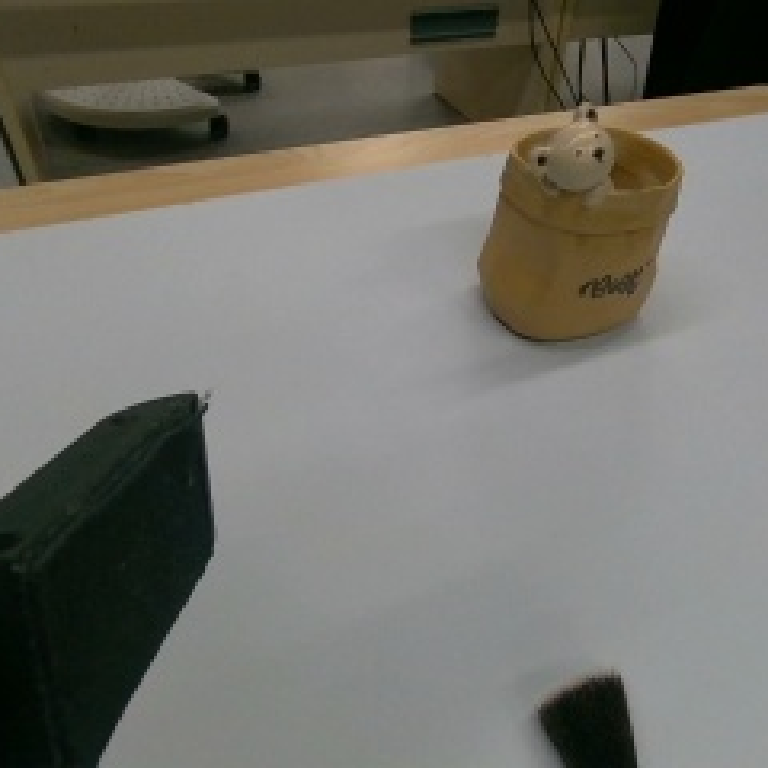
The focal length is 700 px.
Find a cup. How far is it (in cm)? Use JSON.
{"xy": [580, 241], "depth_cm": 29.4}
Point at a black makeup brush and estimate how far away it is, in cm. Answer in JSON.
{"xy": [590, 721], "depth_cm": 19.7}
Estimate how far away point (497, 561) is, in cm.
24.0
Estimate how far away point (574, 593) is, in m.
0.232
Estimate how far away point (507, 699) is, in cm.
20.5
